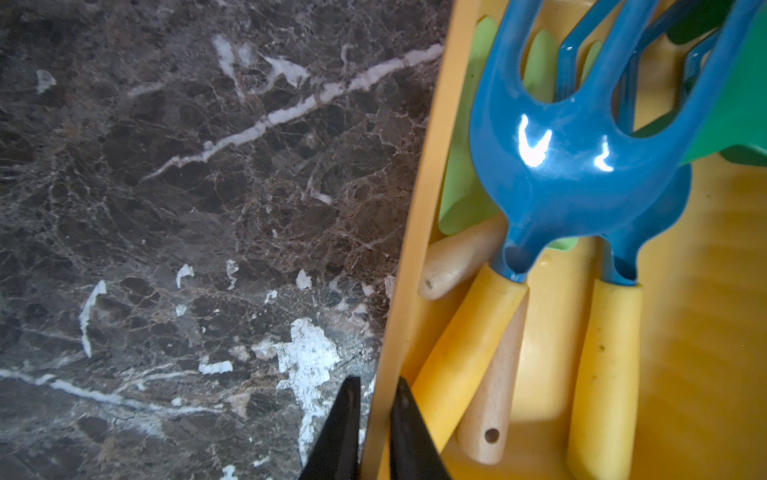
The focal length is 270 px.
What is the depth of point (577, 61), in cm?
11.1
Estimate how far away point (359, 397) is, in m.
0.09
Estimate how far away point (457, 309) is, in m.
0.12
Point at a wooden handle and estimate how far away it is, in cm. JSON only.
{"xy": [456, 255], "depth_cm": 11.3}
